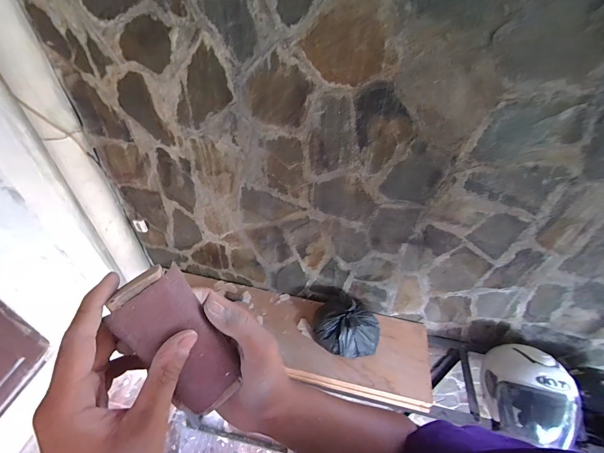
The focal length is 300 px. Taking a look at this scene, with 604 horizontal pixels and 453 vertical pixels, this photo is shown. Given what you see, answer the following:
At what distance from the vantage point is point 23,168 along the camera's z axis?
930mm

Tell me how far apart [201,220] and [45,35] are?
2.079ft

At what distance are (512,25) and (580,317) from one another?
1078 mm

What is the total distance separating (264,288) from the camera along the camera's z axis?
1284 millimetres

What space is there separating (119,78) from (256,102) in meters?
0.375

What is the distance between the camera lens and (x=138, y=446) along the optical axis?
0.561 feet

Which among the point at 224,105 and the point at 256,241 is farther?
the point at 256,241

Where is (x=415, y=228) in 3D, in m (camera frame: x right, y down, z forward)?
(0.345, 0.005, 0.914)

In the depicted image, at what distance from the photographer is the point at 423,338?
1.176 metres

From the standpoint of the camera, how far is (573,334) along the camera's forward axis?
1148 mm

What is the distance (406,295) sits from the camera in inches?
44.58

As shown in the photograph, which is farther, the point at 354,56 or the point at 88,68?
the point at 88,68

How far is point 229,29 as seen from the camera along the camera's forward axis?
0.649 meters

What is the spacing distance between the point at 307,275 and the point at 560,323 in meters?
0.958

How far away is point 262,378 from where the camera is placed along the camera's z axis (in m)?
0.227

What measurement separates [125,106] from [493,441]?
161.5cm

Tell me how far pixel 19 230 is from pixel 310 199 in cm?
156.4

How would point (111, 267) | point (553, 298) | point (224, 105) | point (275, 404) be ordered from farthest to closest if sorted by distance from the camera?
point (111, 267) → point (553, 298) → point (224, 105) → point (275, 404)

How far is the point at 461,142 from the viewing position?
707 millimetres

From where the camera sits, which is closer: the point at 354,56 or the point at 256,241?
the point at 354,56

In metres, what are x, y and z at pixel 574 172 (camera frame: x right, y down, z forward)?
(0.655, -0.131, 0.720)

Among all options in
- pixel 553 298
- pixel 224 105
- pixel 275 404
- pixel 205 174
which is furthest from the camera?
pixel 553 298

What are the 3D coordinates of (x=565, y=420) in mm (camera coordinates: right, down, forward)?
(904, 666, 1030)
